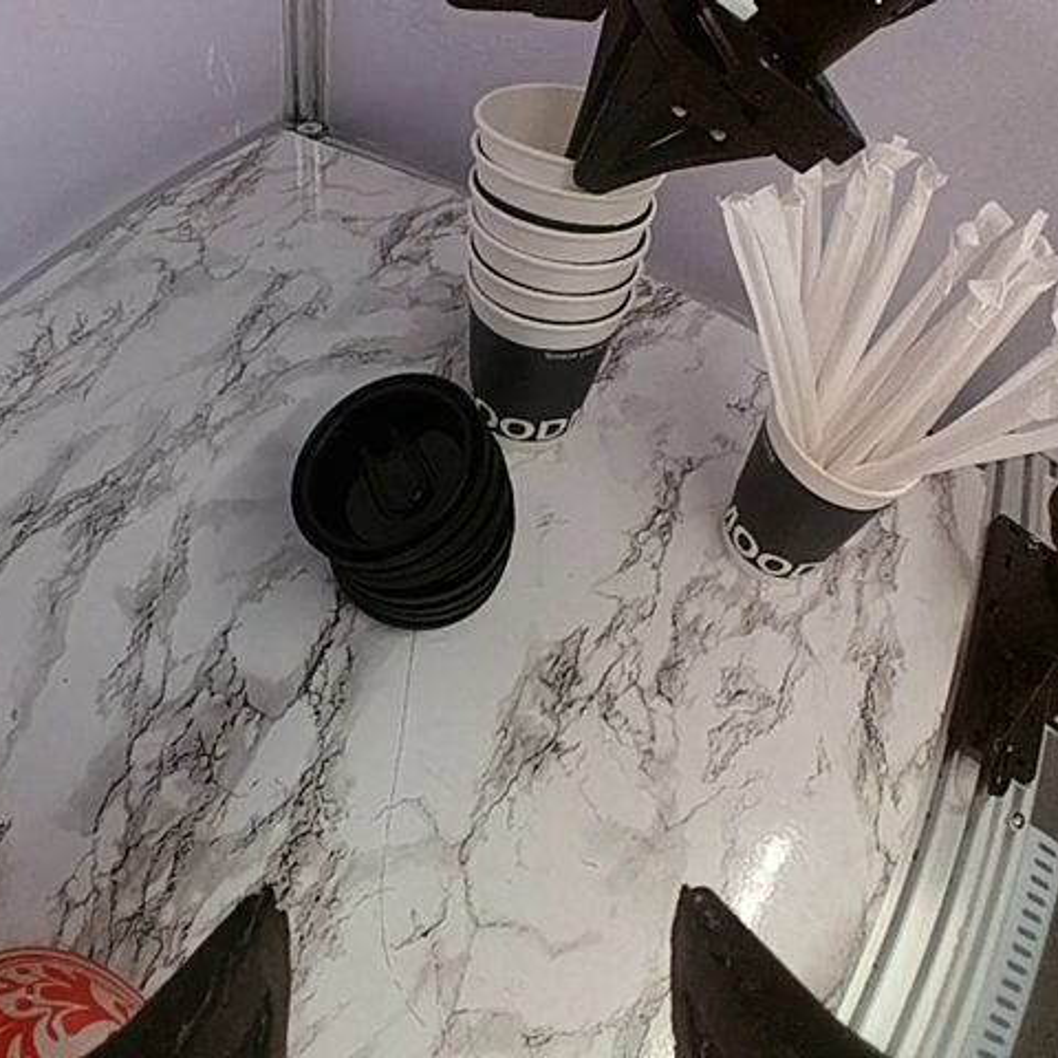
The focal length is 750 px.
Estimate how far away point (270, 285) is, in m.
0.503
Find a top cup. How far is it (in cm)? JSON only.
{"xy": [525, 122], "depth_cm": 32.6}
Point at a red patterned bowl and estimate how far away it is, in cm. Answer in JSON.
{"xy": [29, 1001], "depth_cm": 23.1}
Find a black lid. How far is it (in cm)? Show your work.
Pixel: (397, 452)
Opposite edges: (310, 542), (461, 391)
Apparent size = √((461 - 310)² + (542 - 391)²) = 214 px
Actual size ≈ 9.1 cm
Depth = focal length · actual size / apparent size = 750 · 9.1 / 214 = 31.9 cm
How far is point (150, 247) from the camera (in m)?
0.520
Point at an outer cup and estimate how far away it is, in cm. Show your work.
Pixel: (534, 369)
Opposite edges: (470, 357), (597, 371)
Apparent size = √((597 - 470)² + (371 - 357)²) = 128 px
Actual size ≈ 6.9 cm
Depth = focal length · actual size / apparent size = 750 · 6.9 / 128 = 40.4 cm
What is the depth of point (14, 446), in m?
0.409
